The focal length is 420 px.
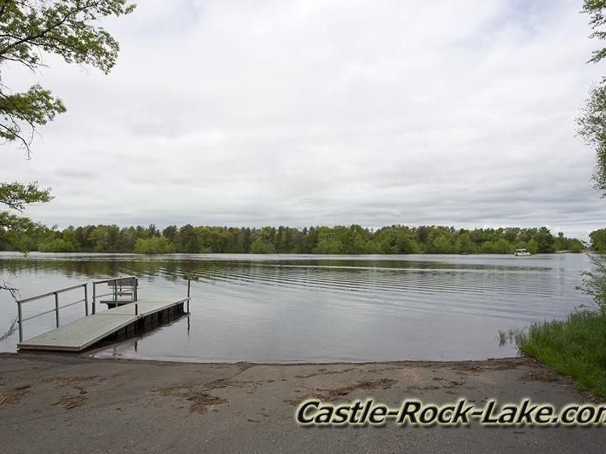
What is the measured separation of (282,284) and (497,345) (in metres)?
22.9

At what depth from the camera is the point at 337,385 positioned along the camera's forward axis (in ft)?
22.8

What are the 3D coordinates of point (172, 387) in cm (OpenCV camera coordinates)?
(-208, 257, 664)

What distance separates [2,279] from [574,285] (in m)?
48.5

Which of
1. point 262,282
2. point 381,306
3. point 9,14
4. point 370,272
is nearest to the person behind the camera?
point 9,14

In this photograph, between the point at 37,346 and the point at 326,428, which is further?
the point at 37,346

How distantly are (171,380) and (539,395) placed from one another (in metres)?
5.77

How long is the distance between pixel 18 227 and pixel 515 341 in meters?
14.9

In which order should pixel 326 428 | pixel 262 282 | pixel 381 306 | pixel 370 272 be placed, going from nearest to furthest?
pixel 326 428 < pixel 381 306 < pixel 262 282 < pixel 370 272

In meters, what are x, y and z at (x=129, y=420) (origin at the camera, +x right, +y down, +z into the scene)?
(-2.13, 2.37, 5.09)

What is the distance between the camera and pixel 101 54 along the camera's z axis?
384 inches

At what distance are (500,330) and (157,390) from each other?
14.1 meters

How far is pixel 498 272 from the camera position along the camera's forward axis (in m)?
51.6

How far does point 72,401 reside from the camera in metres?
5.89

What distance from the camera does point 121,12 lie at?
9636 mm

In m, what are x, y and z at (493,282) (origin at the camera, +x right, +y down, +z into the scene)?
(16.73, 4.86, 37.53)

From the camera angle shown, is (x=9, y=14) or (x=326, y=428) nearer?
(x=326, y=428)

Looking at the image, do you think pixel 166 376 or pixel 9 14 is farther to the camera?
pixel 9 14

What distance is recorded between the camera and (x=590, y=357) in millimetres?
7622

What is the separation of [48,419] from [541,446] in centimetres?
566

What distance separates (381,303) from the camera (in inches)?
924

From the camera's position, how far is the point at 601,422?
498cm

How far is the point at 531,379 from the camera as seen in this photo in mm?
7157
